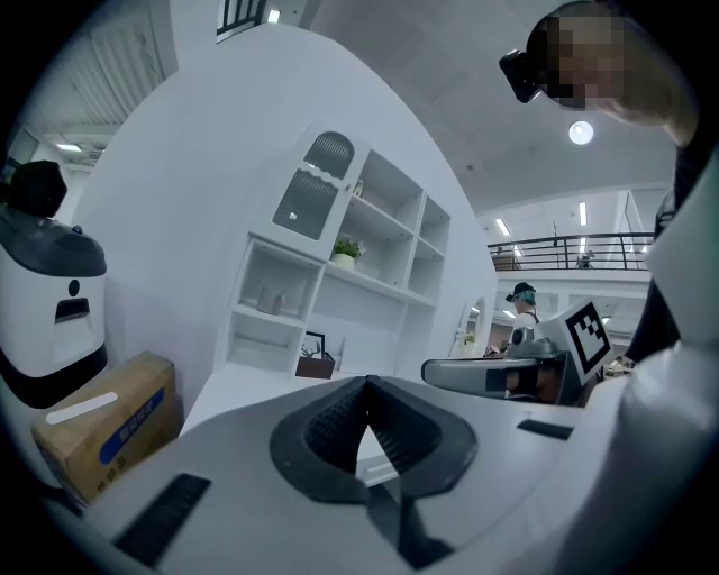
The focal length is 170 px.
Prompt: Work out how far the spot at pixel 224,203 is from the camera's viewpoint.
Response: It's 0.62 m away.

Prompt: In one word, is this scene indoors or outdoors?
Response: Indoors

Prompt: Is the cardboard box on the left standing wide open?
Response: No, it's closed.

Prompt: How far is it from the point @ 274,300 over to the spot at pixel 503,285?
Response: I'd say 4.97 m.

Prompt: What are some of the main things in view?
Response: Shelving unit, potted plant, cardboard box, robot, people

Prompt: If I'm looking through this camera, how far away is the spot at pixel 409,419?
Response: Around 0.07 m.

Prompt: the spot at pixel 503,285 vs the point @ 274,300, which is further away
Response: The spot at pixel 503,285, I'd say.

